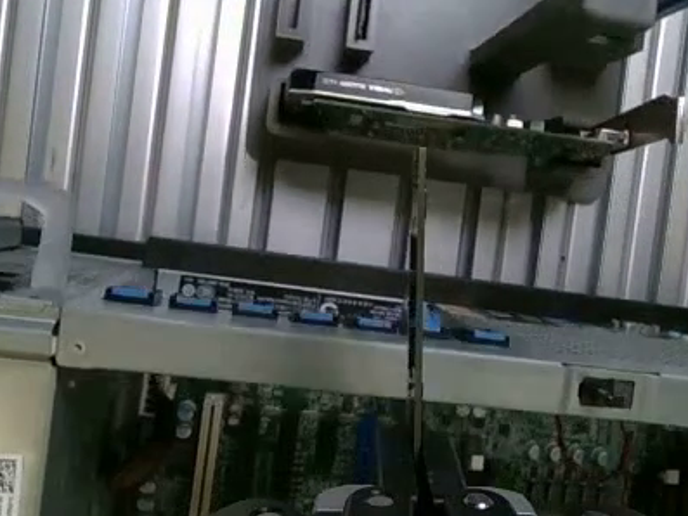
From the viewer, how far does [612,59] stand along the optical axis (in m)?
0.368

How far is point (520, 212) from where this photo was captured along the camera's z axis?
396mm

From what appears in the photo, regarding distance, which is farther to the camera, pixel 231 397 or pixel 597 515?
pixel 231 397

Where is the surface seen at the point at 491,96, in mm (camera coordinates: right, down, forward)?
(82, -91, 379)

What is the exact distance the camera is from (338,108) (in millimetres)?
304

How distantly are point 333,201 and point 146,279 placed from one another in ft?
0.375

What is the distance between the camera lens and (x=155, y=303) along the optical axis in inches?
8.98

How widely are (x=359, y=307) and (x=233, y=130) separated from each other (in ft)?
0.385

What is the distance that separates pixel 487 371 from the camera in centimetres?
21.7

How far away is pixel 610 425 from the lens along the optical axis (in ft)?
1.269

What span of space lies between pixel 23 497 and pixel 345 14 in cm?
27.5

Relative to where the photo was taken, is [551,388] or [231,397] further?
[231,397]

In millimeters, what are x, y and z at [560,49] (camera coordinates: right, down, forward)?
(95, -92, 297)

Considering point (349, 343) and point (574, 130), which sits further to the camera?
point (574, 130)

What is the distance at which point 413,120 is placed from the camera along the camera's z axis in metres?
0.309

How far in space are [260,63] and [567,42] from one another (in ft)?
0.536

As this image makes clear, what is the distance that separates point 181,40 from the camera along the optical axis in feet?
1.190
